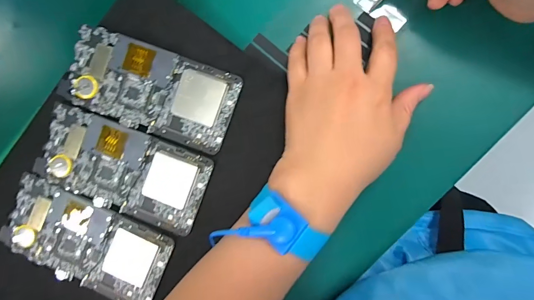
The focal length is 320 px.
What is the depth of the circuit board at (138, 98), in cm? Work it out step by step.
Edges: (72, 61), (230, 118)
Real span ≈ 14.7 cm
Span in the image = √((230 − 72)² + (118 − 61)²) = 168 px
Distance from the camera = focal length × real span ÷ span in the image = 320 × 14.7 ÷ 168 = 28.0 cm
